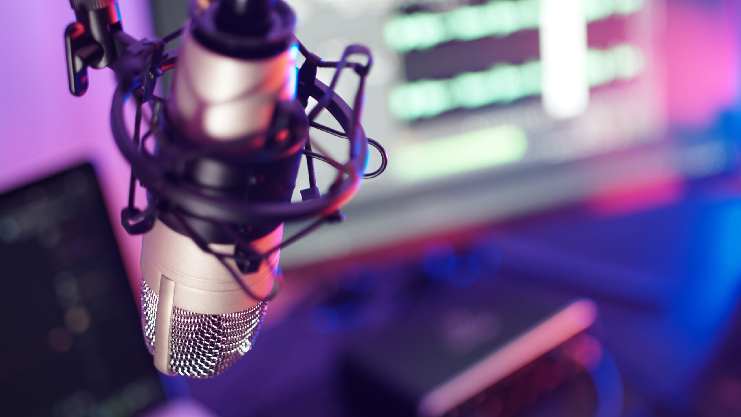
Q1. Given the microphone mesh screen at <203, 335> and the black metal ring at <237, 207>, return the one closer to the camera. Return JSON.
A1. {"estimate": "black metal ring"}

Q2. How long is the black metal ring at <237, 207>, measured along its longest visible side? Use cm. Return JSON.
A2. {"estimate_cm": 8.2}

